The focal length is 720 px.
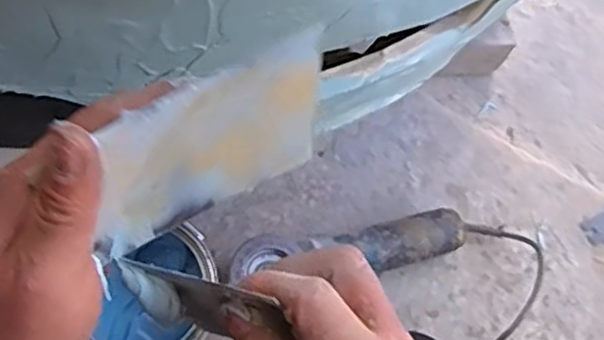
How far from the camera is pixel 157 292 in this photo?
0.346 m

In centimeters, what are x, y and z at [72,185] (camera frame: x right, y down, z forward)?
(-8.7, 0.6, 26.4)

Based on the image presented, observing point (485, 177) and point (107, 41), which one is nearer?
point (107, 41)

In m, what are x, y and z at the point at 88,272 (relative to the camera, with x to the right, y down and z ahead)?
(-0.087, 0.042, 0.288)

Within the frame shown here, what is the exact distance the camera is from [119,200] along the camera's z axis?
1.011ft

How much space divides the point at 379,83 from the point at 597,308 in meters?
0.521

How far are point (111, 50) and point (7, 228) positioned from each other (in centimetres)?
16.8

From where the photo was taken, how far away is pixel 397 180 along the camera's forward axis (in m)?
0.959

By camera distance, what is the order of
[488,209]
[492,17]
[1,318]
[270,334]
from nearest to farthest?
[1,318] < [270,334] < [492,17] < [488,209]

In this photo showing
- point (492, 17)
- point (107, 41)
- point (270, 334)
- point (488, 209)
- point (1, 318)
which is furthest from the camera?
point (488, 209)

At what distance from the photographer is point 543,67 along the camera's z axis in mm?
1038

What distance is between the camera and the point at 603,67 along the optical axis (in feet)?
3.437

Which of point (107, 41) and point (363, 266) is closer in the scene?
point (363, 266)

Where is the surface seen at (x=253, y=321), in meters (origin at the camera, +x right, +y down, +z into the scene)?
(-0.024, 0.071, 0.344)

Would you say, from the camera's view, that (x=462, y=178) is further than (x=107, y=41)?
Yes

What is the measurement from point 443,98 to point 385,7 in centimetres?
54.6

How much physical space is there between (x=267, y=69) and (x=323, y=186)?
0.660m

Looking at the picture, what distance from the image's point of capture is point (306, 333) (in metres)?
0.325

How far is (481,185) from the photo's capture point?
955 mm

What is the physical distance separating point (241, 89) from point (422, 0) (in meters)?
0.220

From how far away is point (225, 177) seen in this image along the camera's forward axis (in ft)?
1.086

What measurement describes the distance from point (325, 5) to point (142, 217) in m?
0.184

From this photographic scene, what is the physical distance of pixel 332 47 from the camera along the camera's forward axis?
1.582 feet
